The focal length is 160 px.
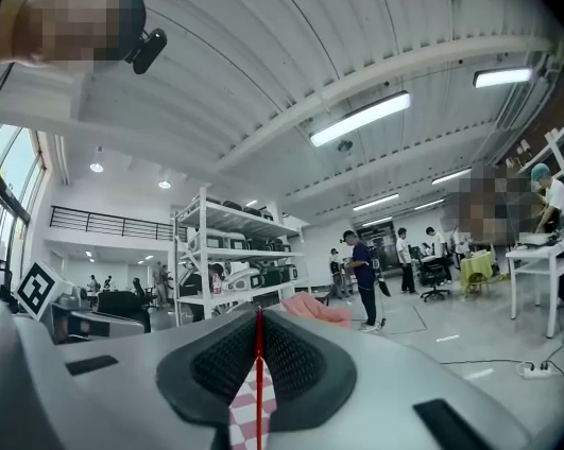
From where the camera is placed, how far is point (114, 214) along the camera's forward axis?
14.559ft

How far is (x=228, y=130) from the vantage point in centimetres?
181.0

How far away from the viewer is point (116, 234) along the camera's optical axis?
4520 mm

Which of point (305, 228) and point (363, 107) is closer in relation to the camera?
point (363, 107)

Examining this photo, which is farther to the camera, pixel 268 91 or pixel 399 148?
pixel 399 148

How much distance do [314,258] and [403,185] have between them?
3.670 m

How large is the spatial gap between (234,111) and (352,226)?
5015 mm

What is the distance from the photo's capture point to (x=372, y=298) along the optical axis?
7.640 feet

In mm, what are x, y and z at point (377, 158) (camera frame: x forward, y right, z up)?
(2851, 1882, 1291)

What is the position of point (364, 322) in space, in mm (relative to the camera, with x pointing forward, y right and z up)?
(2582, 1590, -1774)

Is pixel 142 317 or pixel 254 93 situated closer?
pixel 142 317

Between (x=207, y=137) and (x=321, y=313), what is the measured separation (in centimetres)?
275.5

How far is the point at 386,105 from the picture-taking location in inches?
50.78

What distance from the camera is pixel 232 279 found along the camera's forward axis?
1757mm

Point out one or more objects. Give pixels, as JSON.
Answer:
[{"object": "thin red stick", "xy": [259, 387]}]

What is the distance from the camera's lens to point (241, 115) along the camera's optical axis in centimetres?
164.7

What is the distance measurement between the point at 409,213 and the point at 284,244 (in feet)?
15.974

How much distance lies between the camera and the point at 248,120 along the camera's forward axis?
68.56 inches
